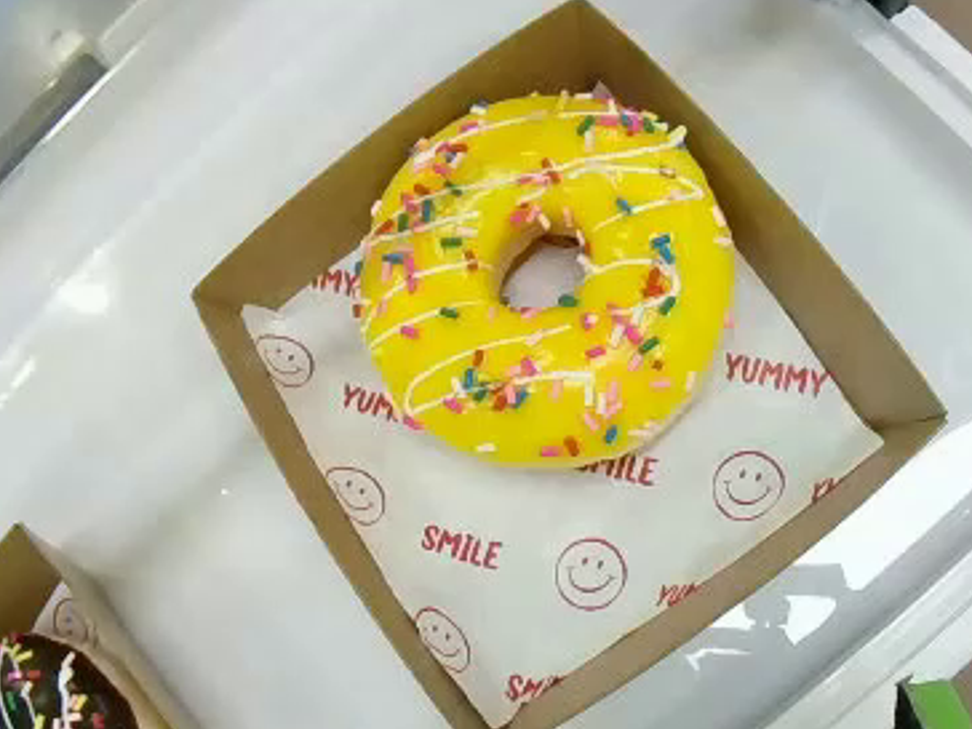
Q1. What gripper opening do I need for the yellow donut at column 564, row 385? Tell me briefly.
A1. Somewhere near 8.9 cm.

Q2. The brown cardboard box at column 570, row 52 width? Tell me briefly.
A2. Maybe 13.3 cm.

Q3. how far is it the yellow donut at column 564, row 385 to the sprinkled donut at column 30, row 714
Tell me briefly.
A3. Roughly 16.8 cm.

Q4. the depth at the yellow donut at column 564, row 385? Tell me briefly.
A4. Somewhere near 21.3 cm.

